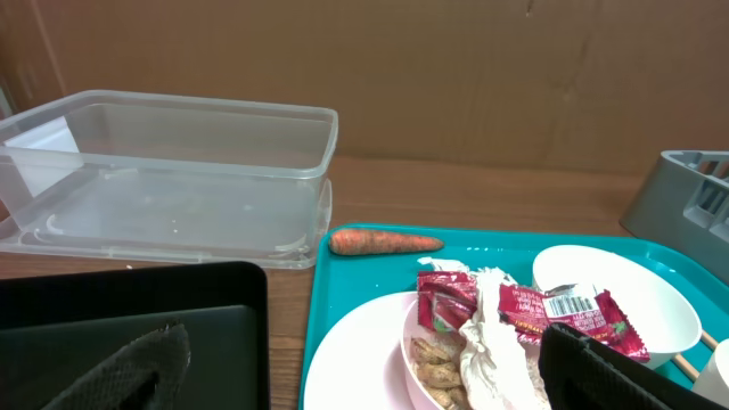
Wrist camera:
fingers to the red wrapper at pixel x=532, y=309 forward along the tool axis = 13.1 centimetres
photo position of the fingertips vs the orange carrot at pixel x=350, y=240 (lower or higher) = lower
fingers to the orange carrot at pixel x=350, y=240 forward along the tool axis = 24.5 centimetres
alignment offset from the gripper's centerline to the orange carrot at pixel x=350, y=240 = left by 1.5 centimetres and down by 12.0 centimetres
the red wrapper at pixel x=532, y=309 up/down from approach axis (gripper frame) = down by 10.8 centimetres
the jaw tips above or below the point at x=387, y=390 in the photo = above
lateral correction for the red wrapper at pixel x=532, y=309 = right
